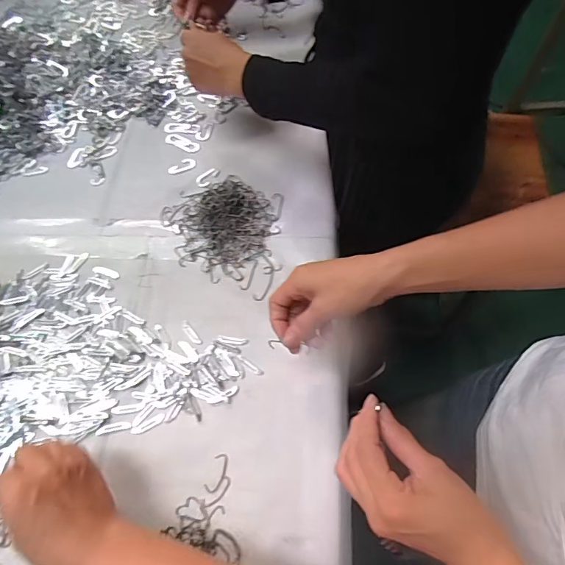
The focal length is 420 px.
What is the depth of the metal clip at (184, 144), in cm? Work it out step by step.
Edges: (166, 136), (198, 150)
Actual size: about 5.4 cm
Size in the image = sqrt((198 - 166)^2 + (150 - 136)^2) = 35 px
Depth = focal length * actual size / size in the image = 420 * 5.4 / 35 = 64.8 cm
